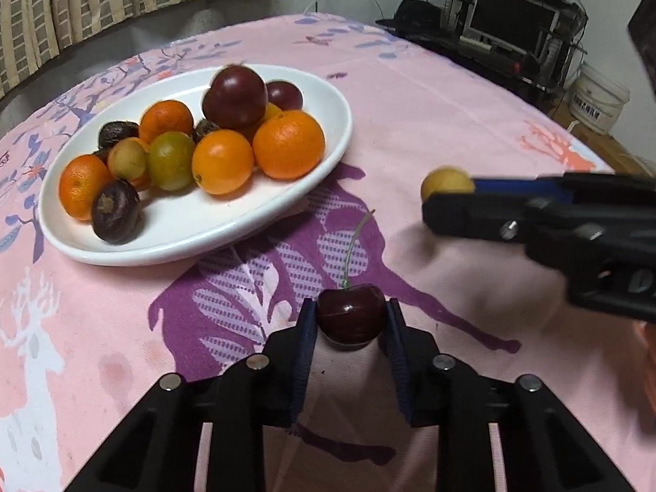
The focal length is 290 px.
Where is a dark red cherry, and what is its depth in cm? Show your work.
Position in the image: (352, 316)
Endpoints: (317, 320), (386, 313)
Size in the image = √((386 − 317)² + (320 − 313)²) = 69 px
Physical size ≈ 2.8 cm
Depth = focal length × physical size / size in the image = 290 × 2.8 / 69 = 11.8 cm
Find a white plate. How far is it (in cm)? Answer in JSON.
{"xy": [194, 222], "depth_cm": 15.2}
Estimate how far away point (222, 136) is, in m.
0.15
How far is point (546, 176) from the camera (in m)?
0.11
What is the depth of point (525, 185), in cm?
11.3
